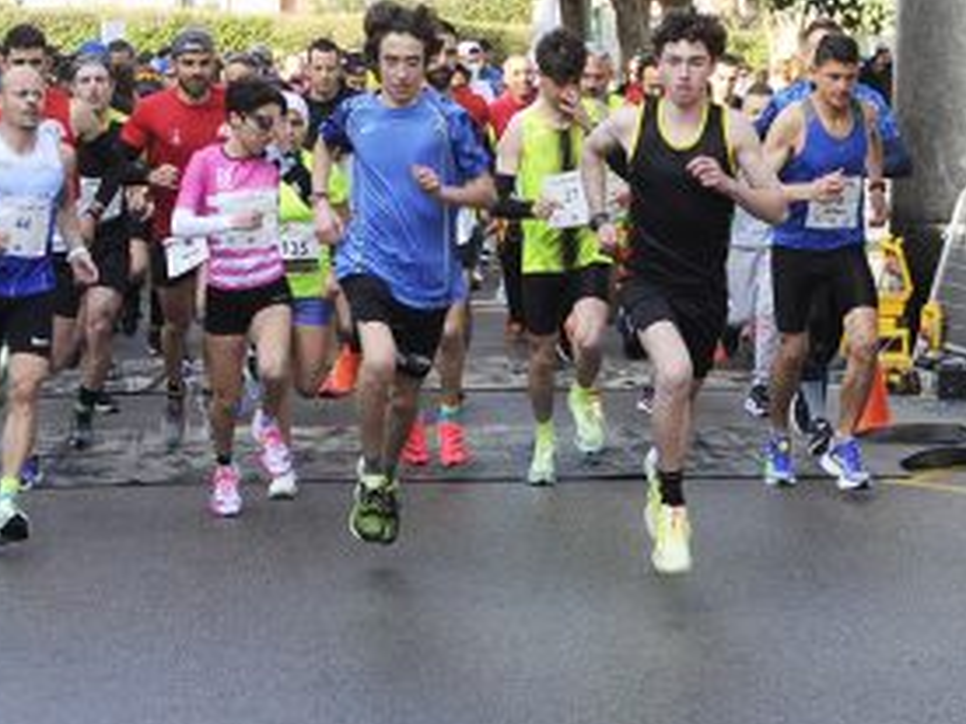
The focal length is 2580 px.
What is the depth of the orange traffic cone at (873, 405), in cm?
1210.9
